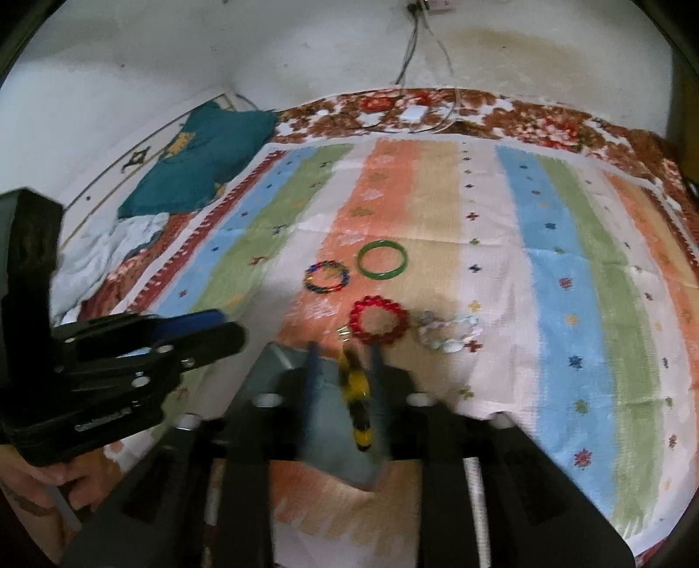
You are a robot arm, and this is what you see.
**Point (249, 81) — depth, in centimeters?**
About 92.4 centimeters from the camera.

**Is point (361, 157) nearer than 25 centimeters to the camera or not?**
no

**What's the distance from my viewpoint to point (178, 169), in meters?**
0.654 meters or so.

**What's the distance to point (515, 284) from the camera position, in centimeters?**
Looks like 30.1 centimeters.

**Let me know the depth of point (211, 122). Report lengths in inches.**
About 31.7 inches from the camera.

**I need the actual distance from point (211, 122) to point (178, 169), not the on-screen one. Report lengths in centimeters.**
It's about 31.7 centimeters.

